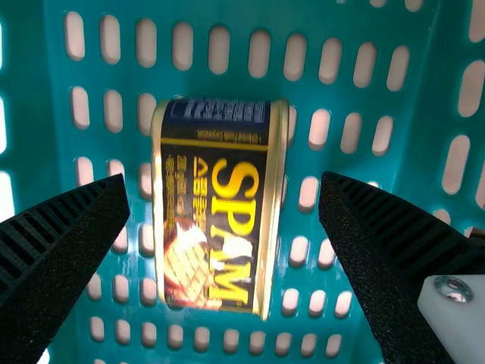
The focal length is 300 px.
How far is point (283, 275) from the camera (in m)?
0.188
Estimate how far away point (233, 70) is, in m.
0.153
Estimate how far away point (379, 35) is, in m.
0.148
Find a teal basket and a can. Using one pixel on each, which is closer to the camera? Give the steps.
Teal basket: at (396, 124), depth ≈ 16.1 cm
Can: at (220, 149), depth ≈ 10.9 cm
Comparison: 10.9 < 16.1
Answer: can
